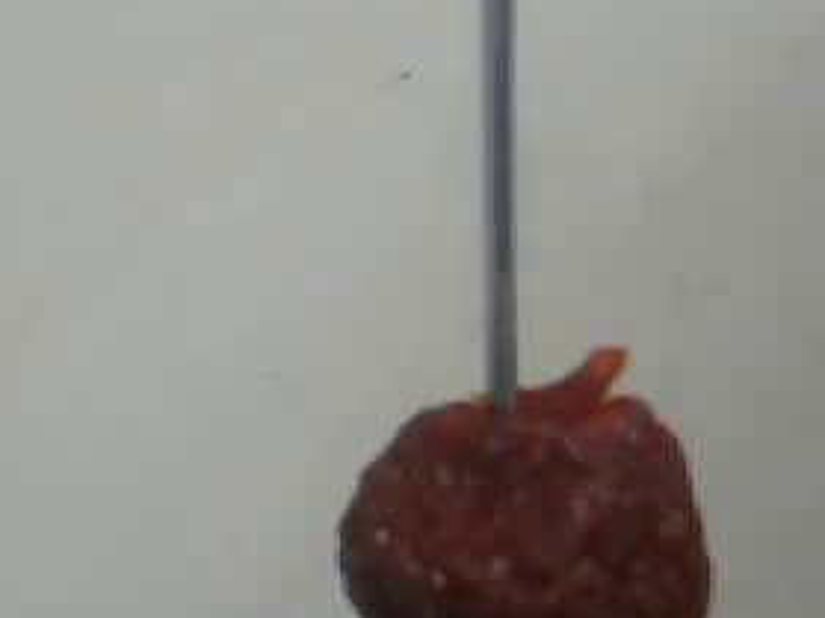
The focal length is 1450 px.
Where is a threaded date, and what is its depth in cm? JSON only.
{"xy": [524, 545], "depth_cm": 10.4}
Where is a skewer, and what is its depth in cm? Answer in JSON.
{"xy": [495, 48], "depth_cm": 24.4}
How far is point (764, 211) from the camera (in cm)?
23.2
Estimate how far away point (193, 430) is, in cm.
26.6
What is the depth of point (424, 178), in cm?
25.1
